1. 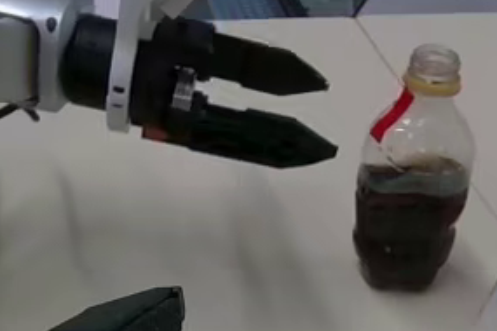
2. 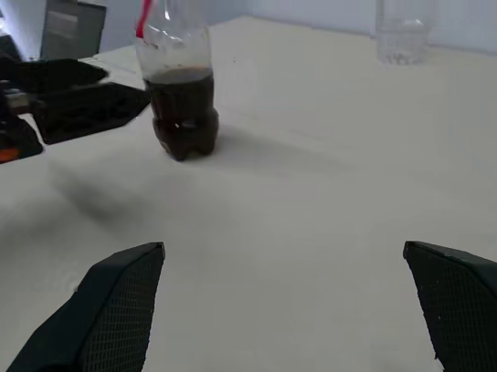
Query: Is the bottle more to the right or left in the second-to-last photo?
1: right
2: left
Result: 1: right
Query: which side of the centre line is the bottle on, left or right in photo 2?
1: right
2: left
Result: 2: left
